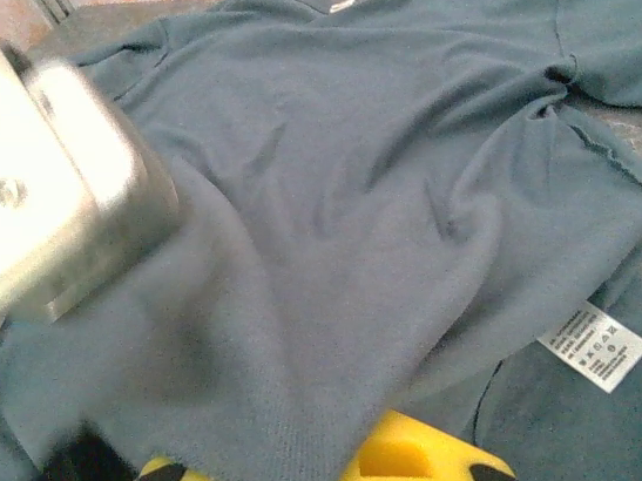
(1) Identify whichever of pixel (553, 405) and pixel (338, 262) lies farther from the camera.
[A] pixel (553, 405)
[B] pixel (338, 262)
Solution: B
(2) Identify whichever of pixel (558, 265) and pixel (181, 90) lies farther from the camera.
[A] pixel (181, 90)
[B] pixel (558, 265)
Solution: A
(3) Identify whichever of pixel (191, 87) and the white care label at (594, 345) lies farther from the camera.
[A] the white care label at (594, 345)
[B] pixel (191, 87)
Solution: B
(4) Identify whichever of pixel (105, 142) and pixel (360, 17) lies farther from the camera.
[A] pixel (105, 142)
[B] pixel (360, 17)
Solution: B
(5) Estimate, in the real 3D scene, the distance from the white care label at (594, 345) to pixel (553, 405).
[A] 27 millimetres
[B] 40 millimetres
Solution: B
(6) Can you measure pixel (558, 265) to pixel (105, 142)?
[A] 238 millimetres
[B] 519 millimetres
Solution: A
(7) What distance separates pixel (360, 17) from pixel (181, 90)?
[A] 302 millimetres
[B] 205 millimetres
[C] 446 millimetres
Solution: B
